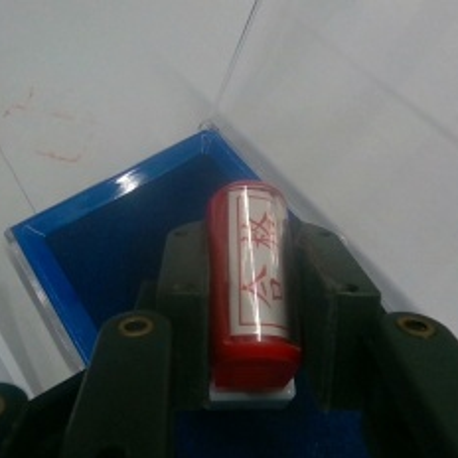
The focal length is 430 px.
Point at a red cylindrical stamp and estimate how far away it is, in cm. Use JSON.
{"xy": [255, 352], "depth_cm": 8.2}
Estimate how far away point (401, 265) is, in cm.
15.9
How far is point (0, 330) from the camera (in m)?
0.142
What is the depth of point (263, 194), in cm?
9.9
